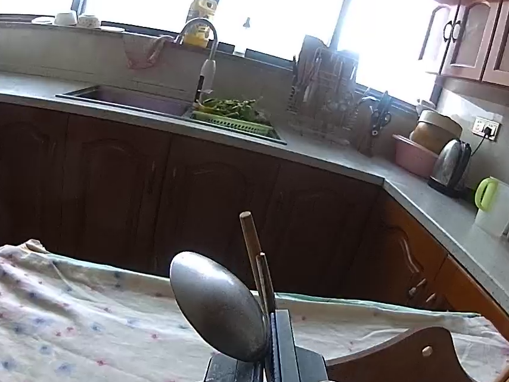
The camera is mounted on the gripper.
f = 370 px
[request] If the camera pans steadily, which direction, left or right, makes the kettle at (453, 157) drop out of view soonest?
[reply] left
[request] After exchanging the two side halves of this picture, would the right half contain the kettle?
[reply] no
